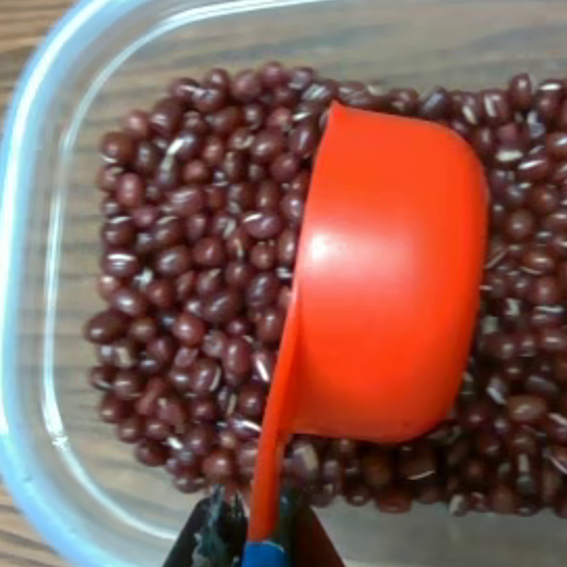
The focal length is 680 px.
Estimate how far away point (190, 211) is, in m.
0.144
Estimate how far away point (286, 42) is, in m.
0.195
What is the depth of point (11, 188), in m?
0.123
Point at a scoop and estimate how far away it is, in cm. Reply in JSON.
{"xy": [388, 272], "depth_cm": 9.9}
